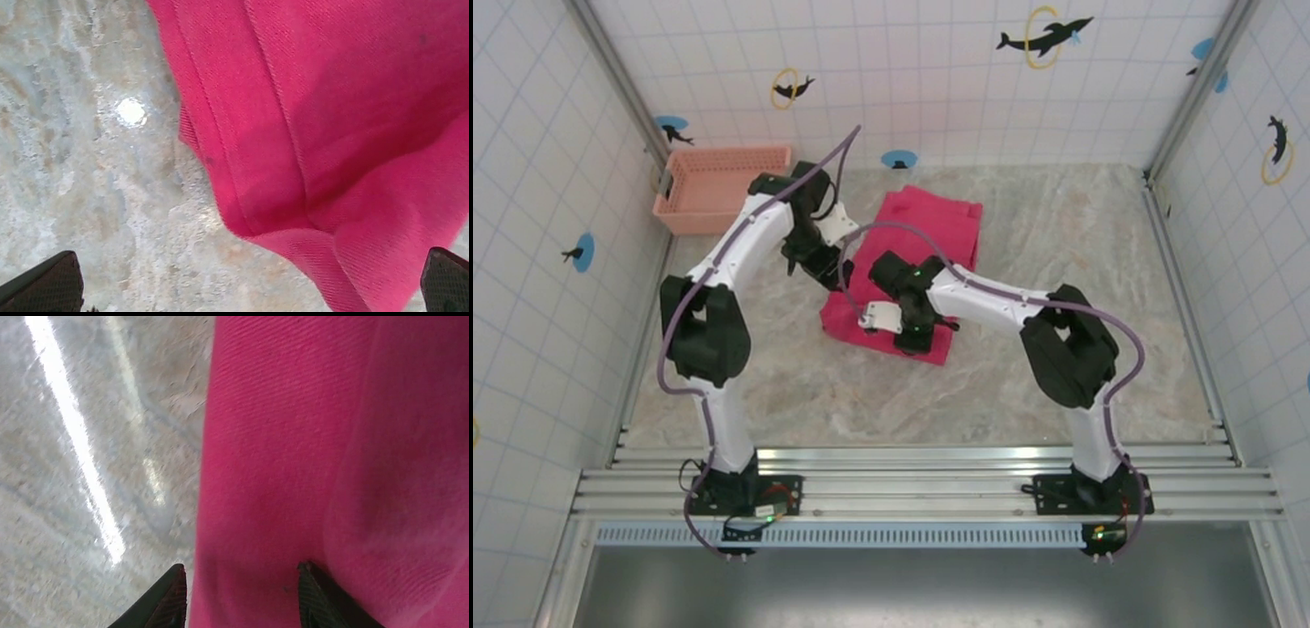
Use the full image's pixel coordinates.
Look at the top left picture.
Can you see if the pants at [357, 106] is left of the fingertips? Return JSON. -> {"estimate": false}
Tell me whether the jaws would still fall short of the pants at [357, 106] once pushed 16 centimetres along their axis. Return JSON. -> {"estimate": false}
